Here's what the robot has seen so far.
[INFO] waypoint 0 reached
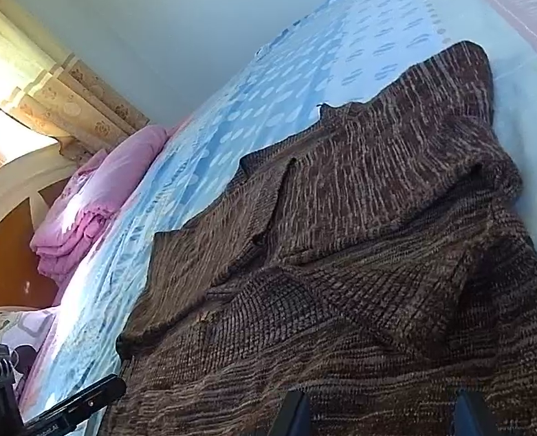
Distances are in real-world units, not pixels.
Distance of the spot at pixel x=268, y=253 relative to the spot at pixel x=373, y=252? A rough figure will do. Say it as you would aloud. One hundred one millimetres
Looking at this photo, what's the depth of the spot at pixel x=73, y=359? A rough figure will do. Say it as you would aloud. Six hundred twenty-six millimetres
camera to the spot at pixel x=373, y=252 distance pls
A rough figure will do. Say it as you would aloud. Two hundred twenty-six millimetres
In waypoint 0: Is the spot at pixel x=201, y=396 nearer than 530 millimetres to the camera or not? Yes
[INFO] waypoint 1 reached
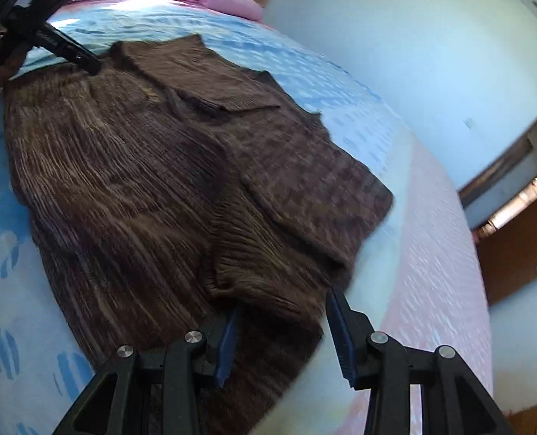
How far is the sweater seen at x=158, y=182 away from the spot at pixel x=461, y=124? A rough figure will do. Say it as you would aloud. Two thousand three hundred forty-nine millimetres
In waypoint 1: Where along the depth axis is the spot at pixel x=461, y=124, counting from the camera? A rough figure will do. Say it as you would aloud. One thousand four hundred fifty-one millimetres
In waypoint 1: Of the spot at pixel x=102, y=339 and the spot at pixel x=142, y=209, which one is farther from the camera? The spot at pixel x=142, y=209
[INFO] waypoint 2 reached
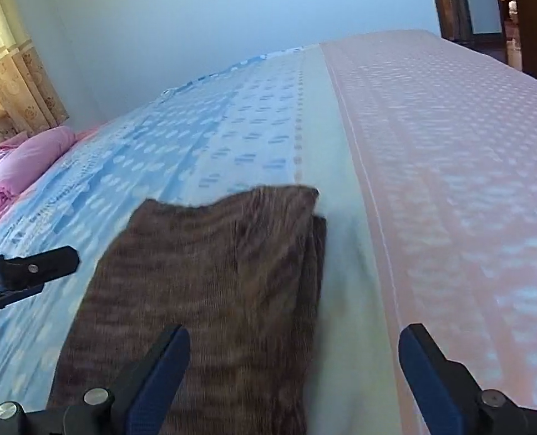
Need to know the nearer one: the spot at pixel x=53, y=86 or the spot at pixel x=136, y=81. The spot at pixel x=53, y=86
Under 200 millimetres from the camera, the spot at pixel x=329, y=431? Yes
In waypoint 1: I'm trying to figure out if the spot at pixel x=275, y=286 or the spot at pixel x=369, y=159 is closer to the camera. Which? The spot at pixel x=275, y=286
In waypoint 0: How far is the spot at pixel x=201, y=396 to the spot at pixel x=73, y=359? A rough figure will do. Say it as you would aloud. Four hundred eighty-three millimetres
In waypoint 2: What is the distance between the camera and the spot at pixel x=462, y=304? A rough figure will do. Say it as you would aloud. One hundred seventy-seven millimetres
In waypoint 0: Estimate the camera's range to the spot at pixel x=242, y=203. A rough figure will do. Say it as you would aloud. Four hundred sixteen millimetres
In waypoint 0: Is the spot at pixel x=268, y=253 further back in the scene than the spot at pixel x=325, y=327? Yes
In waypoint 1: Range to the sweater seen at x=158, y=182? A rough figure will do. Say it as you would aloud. One hundred seventeen millimetres
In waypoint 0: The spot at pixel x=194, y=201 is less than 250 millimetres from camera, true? No
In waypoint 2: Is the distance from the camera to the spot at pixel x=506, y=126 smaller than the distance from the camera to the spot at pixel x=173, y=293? No
